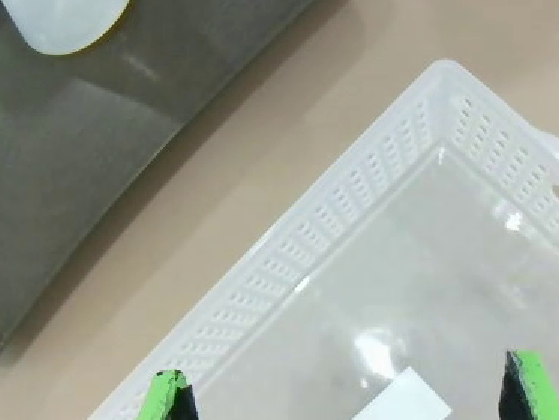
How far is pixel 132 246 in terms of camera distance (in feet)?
1.157

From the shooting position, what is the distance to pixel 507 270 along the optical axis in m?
0.287

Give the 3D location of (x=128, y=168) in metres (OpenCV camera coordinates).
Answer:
(-0.103, -0.029, 0.361)

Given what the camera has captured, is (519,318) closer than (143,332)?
Yes

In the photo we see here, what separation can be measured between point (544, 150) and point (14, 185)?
1.190 ft

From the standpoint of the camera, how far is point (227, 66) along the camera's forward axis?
0.357 meters

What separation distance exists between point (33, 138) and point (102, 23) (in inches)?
3.99

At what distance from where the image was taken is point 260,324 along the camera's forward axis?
1.040 ft

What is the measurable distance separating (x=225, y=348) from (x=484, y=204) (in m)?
0.174

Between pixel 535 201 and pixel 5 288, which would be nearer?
pixel 535 201

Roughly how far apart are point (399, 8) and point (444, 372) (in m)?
0.234

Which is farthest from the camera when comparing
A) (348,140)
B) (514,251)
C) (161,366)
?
(348,140)

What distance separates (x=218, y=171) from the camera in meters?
0.347

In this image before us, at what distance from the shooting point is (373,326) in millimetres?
300

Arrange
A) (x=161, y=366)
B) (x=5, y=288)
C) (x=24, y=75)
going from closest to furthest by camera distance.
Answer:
(x=161, y=366), (x=5, y=288), (x=24, y=75)

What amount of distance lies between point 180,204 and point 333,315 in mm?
122

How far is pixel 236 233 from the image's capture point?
0.336 metres

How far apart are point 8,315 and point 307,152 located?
0.818 ft

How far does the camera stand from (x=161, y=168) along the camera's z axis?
35.8cm

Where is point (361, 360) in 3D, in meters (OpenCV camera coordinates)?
(0.046, 0.086, 0.298)

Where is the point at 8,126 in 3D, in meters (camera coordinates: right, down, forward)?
(-0.221, -0.069, 0.400)

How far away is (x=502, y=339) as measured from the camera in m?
0.280

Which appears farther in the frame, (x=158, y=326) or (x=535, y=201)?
(x=158, y=326)
